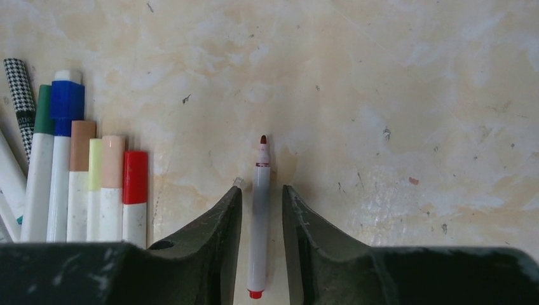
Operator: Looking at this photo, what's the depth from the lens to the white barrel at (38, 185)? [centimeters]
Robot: ~15.8 cm
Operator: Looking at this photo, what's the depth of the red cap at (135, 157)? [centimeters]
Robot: ~15.7 cm
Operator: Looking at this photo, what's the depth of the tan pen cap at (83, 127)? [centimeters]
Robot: ~16.4 cm
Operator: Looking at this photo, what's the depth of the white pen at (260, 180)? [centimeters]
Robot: ~15.1 cm
